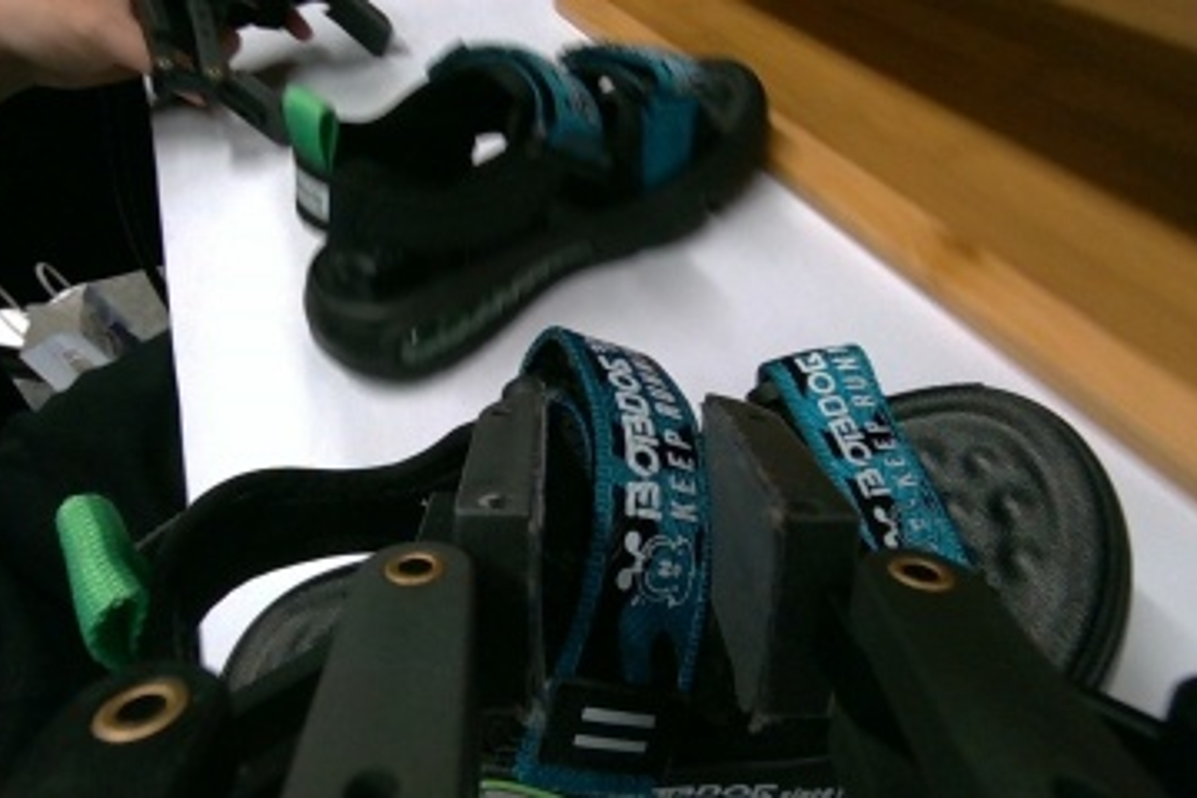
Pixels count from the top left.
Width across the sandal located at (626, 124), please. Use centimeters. 8.0 cm
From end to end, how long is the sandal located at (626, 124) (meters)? 0.179 m
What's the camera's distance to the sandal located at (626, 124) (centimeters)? 25.0 cm
